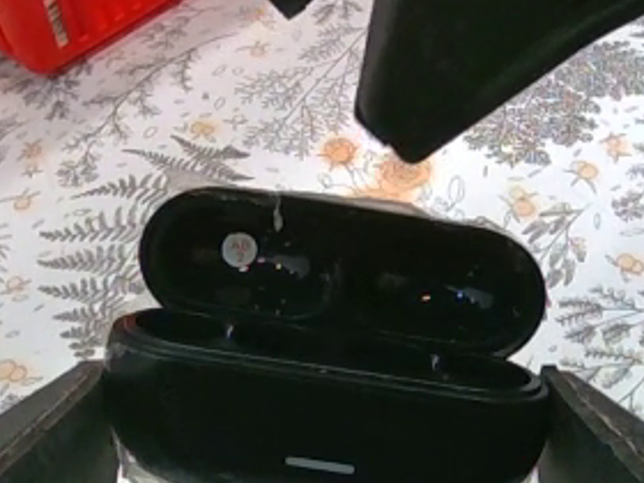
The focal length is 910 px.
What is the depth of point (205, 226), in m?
0.14
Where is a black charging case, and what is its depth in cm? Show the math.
Pixel: (318, 373)
Opposite edges: (112, 327), (545, 389)
Span in the image = √((545 - 112)² + (389 - 327)²) = 437 px
Actual span ≈ 6.4 cm
Depth = focal length · actual span / span in the image = 910 · 6.4 / 437 = 13.3 cm
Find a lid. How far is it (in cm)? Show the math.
Pixel: (334, 265)
Opposite edges: (143, 241), (544, 295)
Span in the image = √((544 - 143)² + (295 - 241)²) = 405 px
Actual span ≈ 6.4 cm
Depth = focal length · actual span / span in the image = 910 · 6.4 / 405 = 14.4 cm
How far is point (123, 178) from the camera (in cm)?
49.3
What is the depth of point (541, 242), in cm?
45.8
